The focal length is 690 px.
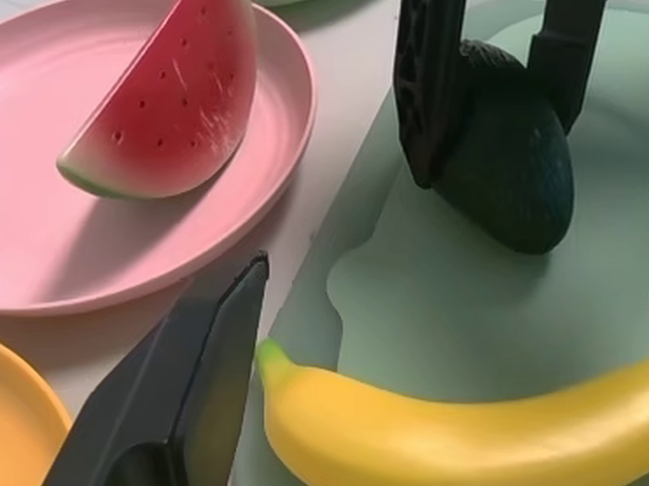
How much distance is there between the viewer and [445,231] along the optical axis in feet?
0.91

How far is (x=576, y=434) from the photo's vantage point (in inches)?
7.52

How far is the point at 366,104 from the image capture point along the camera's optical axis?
1.086 ft

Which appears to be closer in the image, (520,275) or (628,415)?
(628,415)

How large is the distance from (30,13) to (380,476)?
30.1cm

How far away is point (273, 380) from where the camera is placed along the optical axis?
0.22m

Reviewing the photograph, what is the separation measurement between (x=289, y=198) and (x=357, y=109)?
6.0 cm

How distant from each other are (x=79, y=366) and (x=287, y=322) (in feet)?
0.26

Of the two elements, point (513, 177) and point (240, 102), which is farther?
point (240, 102)

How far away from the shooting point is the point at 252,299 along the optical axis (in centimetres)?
11.9

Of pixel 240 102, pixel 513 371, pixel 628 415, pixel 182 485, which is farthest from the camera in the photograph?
pixel 240 102

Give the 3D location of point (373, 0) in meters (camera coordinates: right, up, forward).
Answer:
(0.027, 0.132, 0.376)

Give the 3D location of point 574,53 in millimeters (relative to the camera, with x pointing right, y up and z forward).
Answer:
(100, 76, 267)

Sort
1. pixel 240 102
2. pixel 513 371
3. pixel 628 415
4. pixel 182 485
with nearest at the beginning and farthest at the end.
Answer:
pixel 182 485, pixel 628 415, pixel 513 371, pixel 240 102

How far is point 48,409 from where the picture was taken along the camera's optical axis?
250 millimetres

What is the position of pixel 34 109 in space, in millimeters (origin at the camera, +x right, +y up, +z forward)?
(-140, 65, 353)

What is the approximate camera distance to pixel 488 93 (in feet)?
0.83

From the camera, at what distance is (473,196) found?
25.7 cm

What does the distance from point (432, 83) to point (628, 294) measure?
10.8cm

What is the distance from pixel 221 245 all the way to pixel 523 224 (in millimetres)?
113

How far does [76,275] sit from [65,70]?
12.9 centimetres

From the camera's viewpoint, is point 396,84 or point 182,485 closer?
point 182,485

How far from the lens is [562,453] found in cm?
18.9
